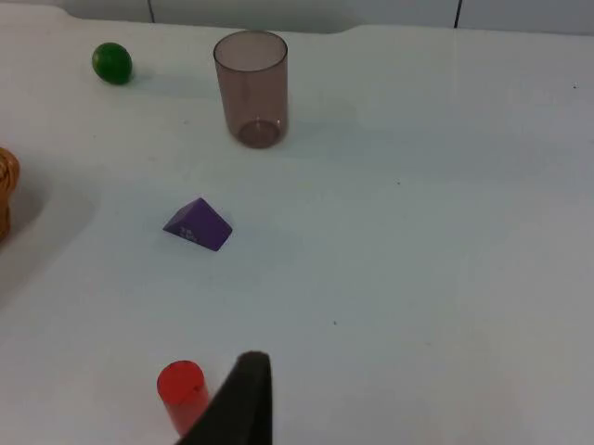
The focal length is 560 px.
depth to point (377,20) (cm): 74.9
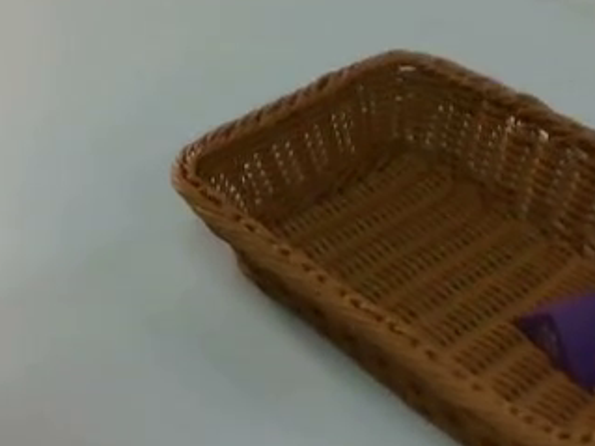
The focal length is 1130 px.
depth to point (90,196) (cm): 69.6
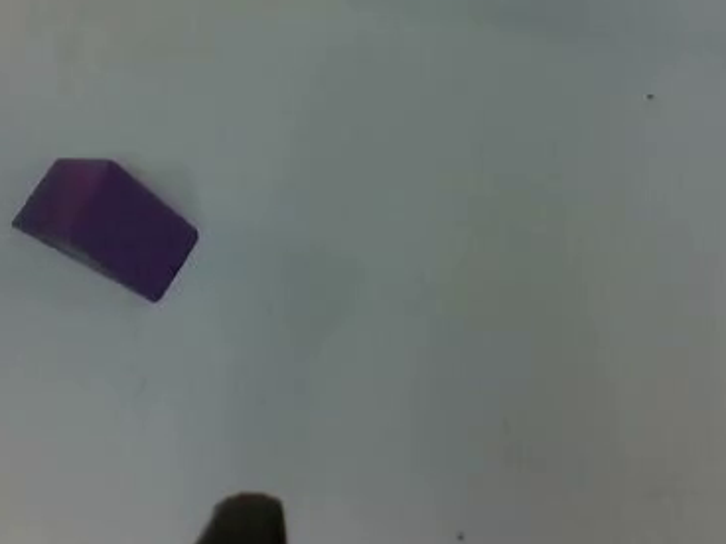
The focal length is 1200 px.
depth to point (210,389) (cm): 39.1
